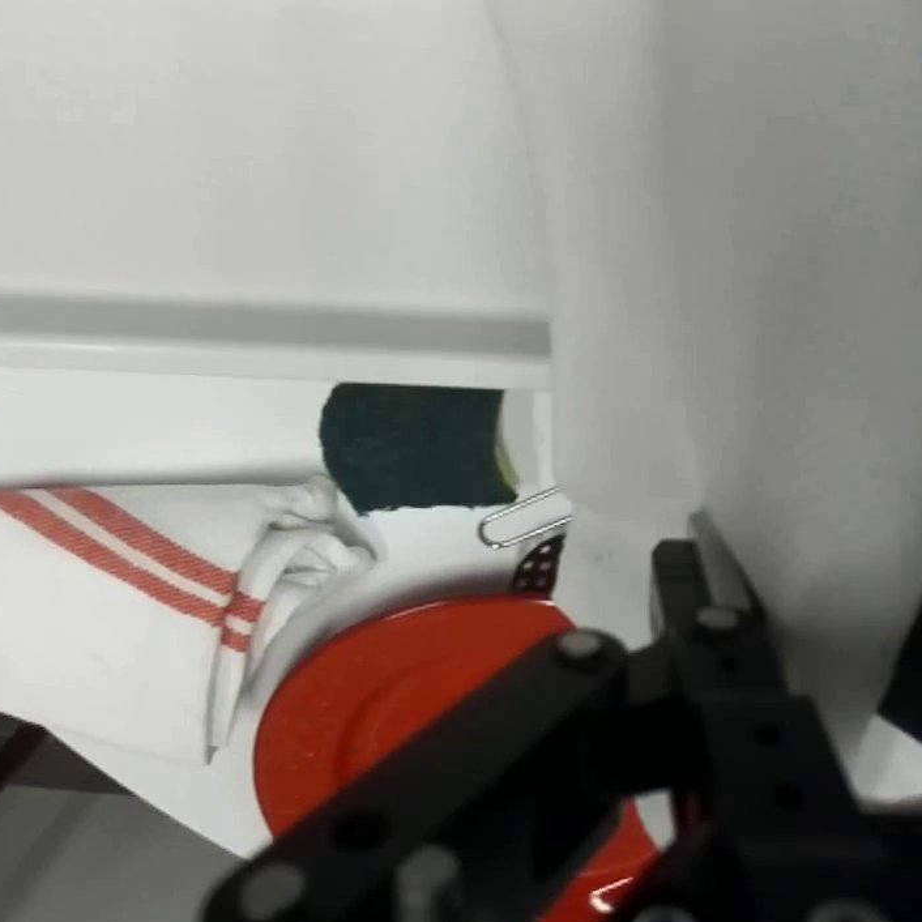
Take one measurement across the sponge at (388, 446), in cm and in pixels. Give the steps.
True size ≈ 6.9 cm
Opposite edges: (323, 450), (502, 440)
Size in the image = √((502 − 323)² + (450 − 440)²) = 179 px
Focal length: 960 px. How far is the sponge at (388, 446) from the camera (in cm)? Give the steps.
Depth = focal length × true size / size in the image = 960 × 6.9 / 179 = 37.0 cm
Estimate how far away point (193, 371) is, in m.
0.32
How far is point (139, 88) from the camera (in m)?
0.29
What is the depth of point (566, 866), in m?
0.11
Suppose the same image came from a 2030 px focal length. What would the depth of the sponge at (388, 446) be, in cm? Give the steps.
Depth = focal length × true size / size in the image = 2030 × 6.9 / 179 = 78.3 cm
